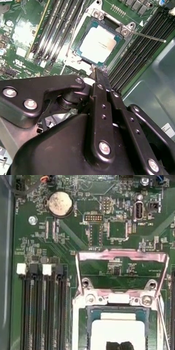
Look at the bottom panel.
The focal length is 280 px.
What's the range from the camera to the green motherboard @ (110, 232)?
Around 23.5 centimetres
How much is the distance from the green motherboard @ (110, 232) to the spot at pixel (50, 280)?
Around 6.3 centimetres
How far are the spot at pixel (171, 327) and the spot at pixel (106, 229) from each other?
Around 9.7 centimetres
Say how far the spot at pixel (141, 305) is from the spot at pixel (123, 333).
Around 2.7 centimetres
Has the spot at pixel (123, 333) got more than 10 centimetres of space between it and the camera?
Yes
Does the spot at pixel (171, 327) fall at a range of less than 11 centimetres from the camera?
No
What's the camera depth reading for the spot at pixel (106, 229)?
Around 23.5 centimetres
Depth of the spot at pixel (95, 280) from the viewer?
Around 23.9 centimetres
